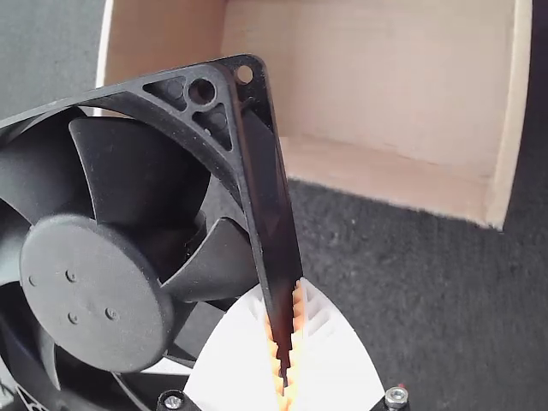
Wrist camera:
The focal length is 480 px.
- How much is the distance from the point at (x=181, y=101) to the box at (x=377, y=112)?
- Approximately 14.1 cm.
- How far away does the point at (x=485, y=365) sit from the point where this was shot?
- 22.5 cm from the camera.
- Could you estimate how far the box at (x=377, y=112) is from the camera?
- 22.6 cm, roughly.
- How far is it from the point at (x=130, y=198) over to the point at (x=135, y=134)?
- Looks like 1.9 cm.
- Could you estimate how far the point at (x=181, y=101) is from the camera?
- The depth is 10.7 cm.
